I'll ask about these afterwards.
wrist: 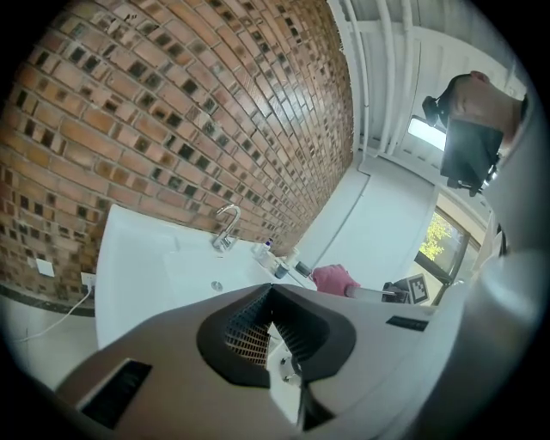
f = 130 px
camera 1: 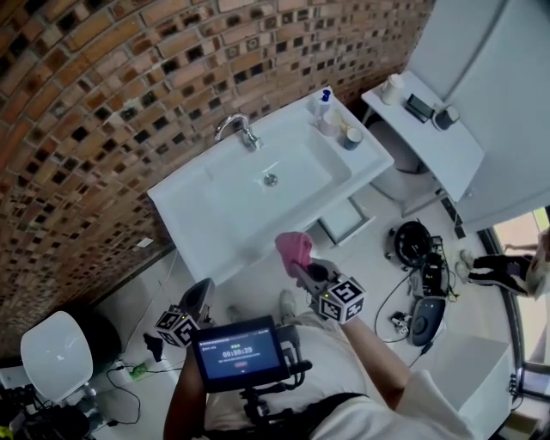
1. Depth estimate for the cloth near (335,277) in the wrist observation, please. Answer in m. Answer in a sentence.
It's 0.238 m away.
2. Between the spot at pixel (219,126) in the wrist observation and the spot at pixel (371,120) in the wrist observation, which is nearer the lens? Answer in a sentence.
The spot at pixel (219,126) in the wrist observation is closest.
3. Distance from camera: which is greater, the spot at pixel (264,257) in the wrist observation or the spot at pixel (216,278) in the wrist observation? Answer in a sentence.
The spot at pixel (264,257) in the wrist observation is deeper.
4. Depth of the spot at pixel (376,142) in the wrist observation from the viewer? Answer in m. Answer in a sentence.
That's 1.554 m.
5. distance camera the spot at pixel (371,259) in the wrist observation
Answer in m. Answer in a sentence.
The camera is 1.434 m from the spot at pixel (371,259) in the wrist observation.
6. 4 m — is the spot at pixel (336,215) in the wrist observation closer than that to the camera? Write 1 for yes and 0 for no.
1
